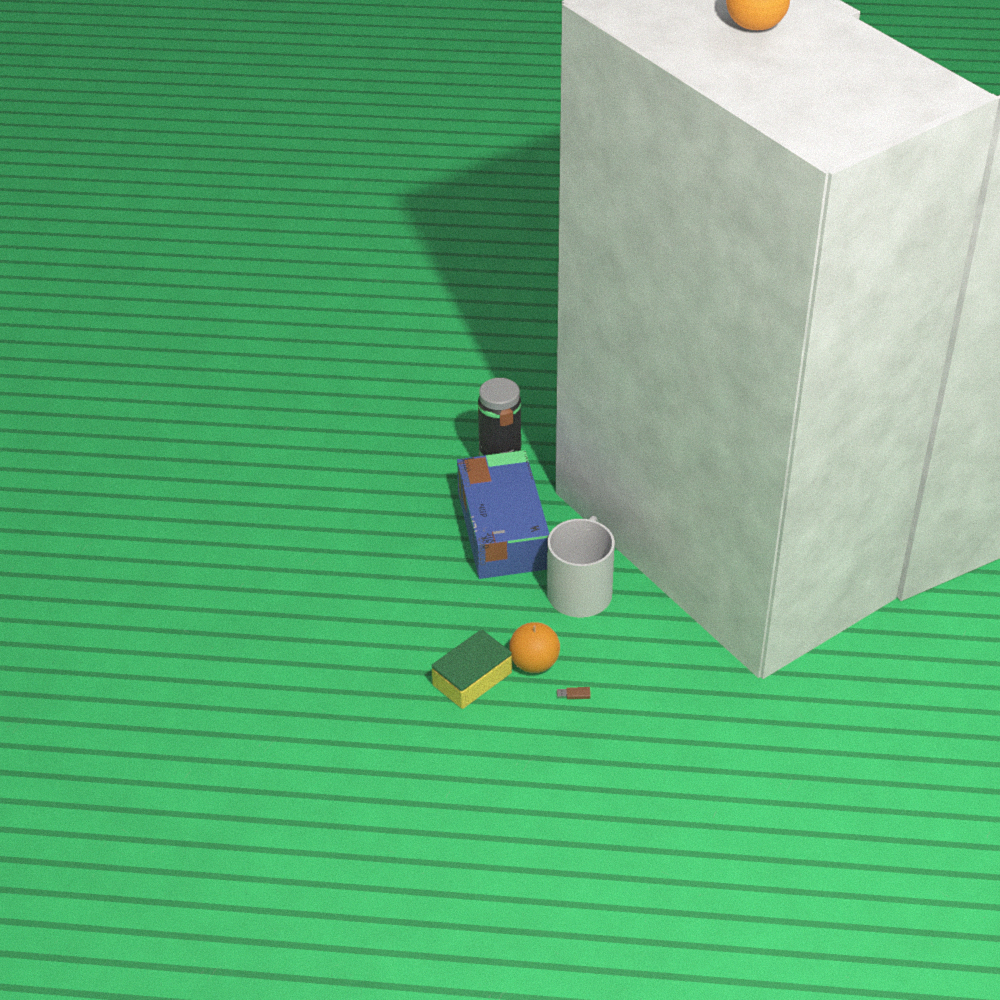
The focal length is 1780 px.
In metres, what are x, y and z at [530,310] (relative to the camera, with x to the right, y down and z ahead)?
(0.049, -0.303, 2.846)

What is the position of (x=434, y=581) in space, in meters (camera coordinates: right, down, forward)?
(-0.089, 0.110, 2.416)

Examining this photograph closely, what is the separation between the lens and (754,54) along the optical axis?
6.324ft

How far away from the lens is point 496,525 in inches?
94.37

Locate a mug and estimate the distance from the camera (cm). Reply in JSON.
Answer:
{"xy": [580, 580], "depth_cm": 231.6}

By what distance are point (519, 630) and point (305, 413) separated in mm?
586

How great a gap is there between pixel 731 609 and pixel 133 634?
784mm

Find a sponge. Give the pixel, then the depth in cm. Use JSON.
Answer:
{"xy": [471, 668], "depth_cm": 224.9}

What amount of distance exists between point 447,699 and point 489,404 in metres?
0.434

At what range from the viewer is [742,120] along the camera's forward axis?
6.014 feet

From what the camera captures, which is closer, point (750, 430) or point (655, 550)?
point (750, 430)

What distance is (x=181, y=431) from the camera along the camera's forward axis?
8.676ft

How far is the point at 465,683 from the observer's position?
2232 millimetres

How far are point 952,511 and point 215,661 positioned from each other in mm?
973

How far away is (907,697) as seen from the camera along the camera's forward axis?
7.410 ft

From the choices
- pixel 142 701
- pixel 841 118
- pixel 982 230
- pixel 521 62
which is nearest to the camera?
pixel 841 118

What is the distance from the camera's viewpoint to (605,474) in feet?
7.853

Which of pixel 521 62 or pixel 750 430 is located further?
pixel 521 62

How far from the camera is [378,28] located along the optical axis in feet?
11.501
